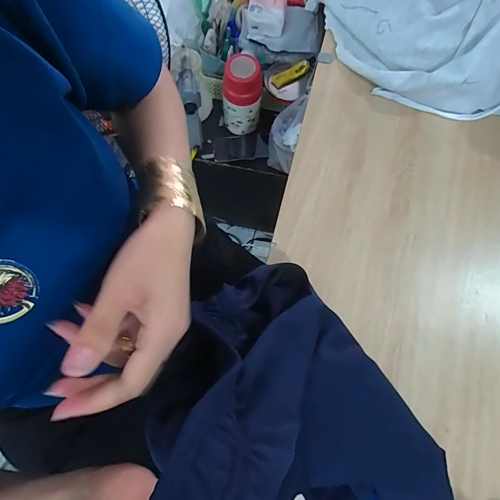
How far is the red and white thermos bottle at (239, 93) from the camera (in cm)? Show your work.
Endpoints: (242, 52), (242, 135)
Actual size ≈ 21.4 cm
Size in the image = 135 − 52 = 83 px
Focal length ≈ 310 px
Distance from the camera = focal length × actual size / size in the image = 310 × 21.4 / 83 = 79.9 cm
